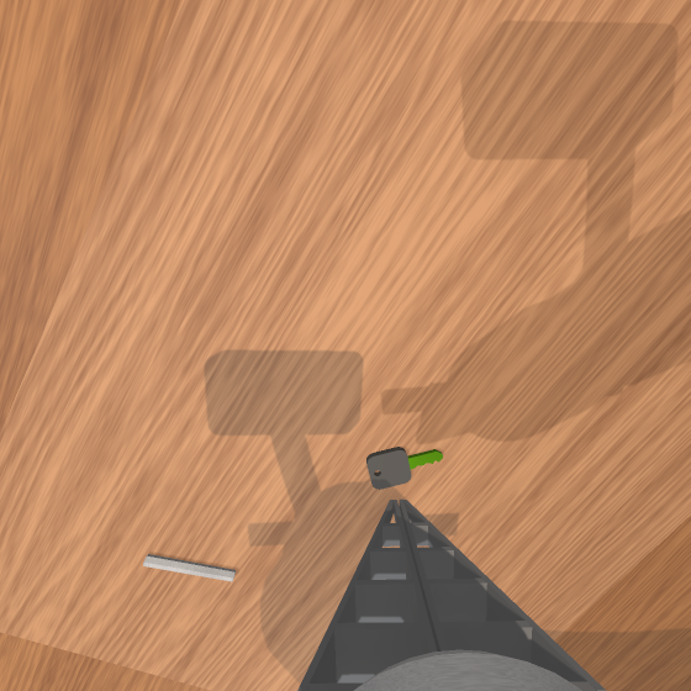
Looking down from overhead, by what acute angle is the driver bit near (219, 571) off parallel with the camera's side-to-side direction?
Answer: ~20 deg.
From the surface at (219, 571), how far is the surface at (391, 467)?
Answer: ~12.5 centimeters.
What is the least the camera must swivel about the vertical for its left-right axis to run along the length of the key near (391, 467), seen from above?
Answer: ~13 deg.
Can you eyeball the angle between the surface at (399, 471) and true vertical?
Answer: ~90 deg.
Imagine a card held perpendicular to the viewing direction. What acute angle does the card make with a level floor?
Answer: ~19 deg.
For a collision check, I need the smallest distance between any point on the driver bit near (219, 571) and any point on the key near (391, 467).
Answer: ~10.3 centimeters.
